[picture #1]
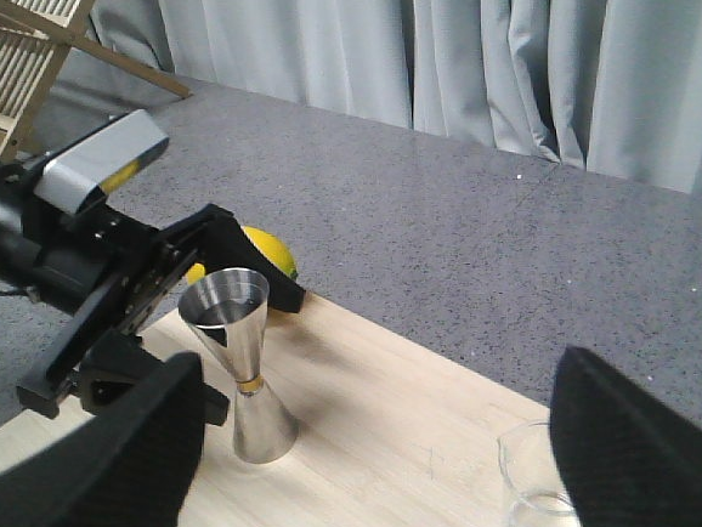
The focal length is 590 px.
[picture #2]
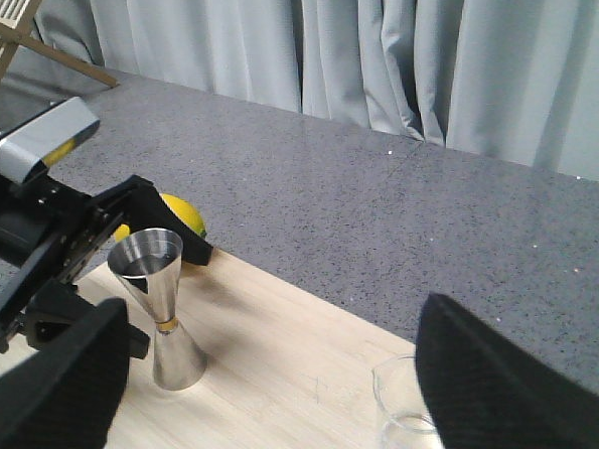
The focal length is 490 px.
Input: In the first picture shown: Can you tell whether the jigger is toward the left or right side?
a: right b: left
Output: b: left
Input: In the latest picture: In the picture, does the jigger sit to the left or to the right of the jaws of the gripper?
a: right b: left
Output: b: left
